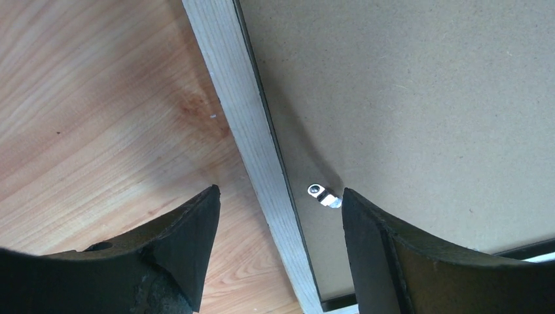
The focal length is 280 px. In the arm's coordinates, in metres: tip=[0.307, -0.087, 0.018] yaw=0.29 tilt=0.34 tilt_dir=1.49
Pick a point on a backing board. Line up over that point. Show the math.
Backing board: at (426, 98)
Where the gripper would land: (279, 192)
Offset right in the picture ≈ 0.068 m
Offset up in the picture ≈ 0.051 m
Picture right, in the arm's axes = (cos(yaw), sin(yaw)) = (cos(0.29), sin(0.29)) = (0.958, 0.286)
Picture up, in the arm's axes = (-sin(yaw), cos(yaw)) = (-0.286, 0.958)
Move = offset right × picture right + offset up × picture up = 0.068 × (0.958, 0.286) + 0.051 × (-0.286, 0.958) = (0.051, 0.068) m
New position = tip + move = (0.307, -0.087) + (0.051, 0.068) = (0.358, -0.019) m
Length of the move = √(0.051² + 0.068²) = 0.085 m
Lined up to begin with (within 0.02 m)? 0.085 ≥ 0.02, so no
